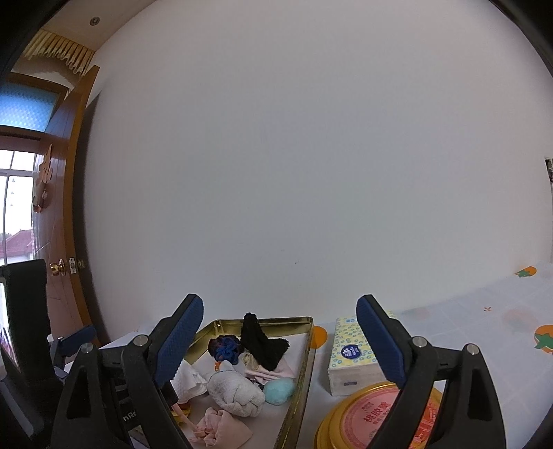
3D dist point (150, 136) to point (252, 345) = 23.2 in
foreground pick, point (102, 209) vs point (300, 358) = point (300, 358)
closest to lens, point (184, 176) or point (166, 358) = point (166, 358)
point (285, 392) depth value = 7.7 in
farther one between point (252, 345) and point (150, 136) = point (150, 136)
